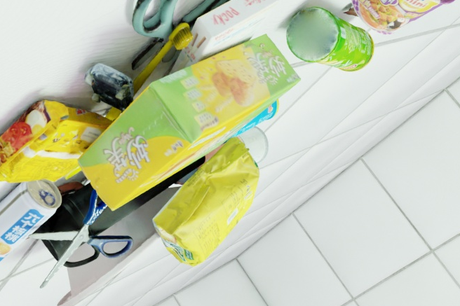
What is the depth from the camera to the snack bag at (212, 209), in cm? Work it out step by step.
Edges: (252, 155), (169, 251)
Physical size across the view ~ 17.7 cm
Apparent size = sqrt((252 - 169)**2 + (251 - 155)**2) = 127 px
Focal length ~ 640 px
Depth = focal length * physical size / apparent size = 640 * 17.7 / 127 = 89.2 cm
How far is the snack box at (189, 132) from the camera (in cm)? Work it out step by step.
Edges: (87, 179), (280, 51)
Physical size across the view ~ 25.0 cm
Apparent size = sqrt((280 - 87)**2 + (179 - 51)**2) = 232 px
Depth = focal length * physical size / apparent size = 640 * 25.0 / 232 = 69.0 cm
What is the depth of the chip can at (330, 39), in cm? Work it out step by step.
Edges: (288, 21), (369, 62)
Physical size across the view ~ 12.7 cm
Apparent size = sqrt((369 - 288)**2 + (62 - 21)**2) = 91 px
Depth = focal length * physical size / apparent size = 640 * 12.7 / 91 = 89.3 cm
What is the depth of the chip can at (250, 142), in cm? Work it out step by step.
Edges: (173, 185), (266, 134)
Physical size across the view ~ 17.6 cm
Apparent size = sqrt((266 - 173)**2 + (185 - 134)**2) = 106 px
Depth = focal length * physical size / apparent size = 640 * 17.6 / 106 = 106.3 cm
